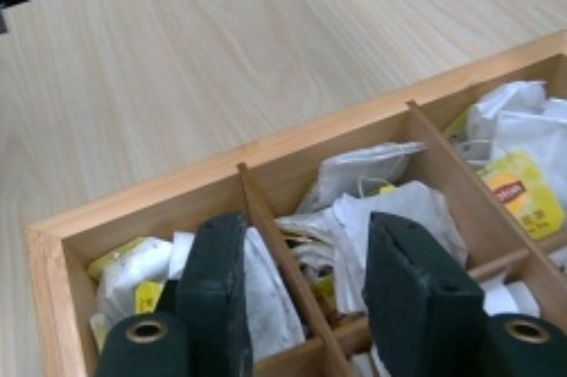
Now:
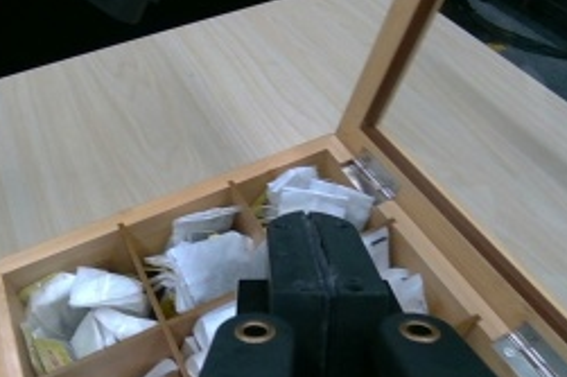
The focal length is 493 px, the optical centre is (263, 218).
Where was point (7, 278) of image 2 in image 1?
[69, 244]
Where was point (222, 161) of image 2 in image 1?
[356, 87]
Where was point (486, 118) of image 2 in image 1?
out of view
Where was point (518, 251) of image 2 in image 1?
out of view
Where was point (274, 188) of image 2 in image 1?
[487, 112]
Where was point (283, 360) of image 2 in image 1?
on the gripper
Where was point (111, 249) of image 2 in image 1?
[224, 204]
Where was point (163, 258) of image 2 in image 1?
[307, 221]
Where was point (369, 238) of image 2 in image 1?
out of view
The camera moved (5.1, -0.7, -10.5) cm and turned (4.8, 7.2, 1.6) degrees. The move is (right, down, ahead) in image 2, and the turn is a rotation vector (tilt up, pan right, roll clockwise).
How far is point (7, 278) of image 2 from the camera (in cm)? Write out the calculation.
Same point in image 1: (69, 244)
Lens distortion: small
Without the rotation = (69, 244) rotated by (-4.8, -7.2, -1.6) degrees = (-7, 295)
Disparity in y = 295 − 278 = 17 px
Pixels from centre = 295 − 218 = 77 px
Depth = (focal length × move down − pixels from centre × move ahead) ÷ disparity = (493 × (-0.7) − 77 × (-10.5)) ÷ 17 = (-345.1 − (-808.5)) ÷ 17 = 463.4 ÷ 17 = 27.3 cm
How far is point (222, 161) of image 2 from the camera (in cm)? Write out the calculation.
Same point in image 1: (356, 87)
Lens distortion: small
Without the rotation = (356, 87) rotated by (-4.8, -7.2, -1.6) degrees = (289, 130)
Disparity in x = 289 − 222 = 67 px
Pixels from centre = 289 − 263 = 26 px
Depth = (focal length × move right − pixels from centre × move ahead) ÷ disparity = (493 × 5.1 − 26 × (-10.5)) ÷ 67 = (2514.3 − (-273)) ÷ 67 = 2787.3 ÷ 67 = 41.6 cm
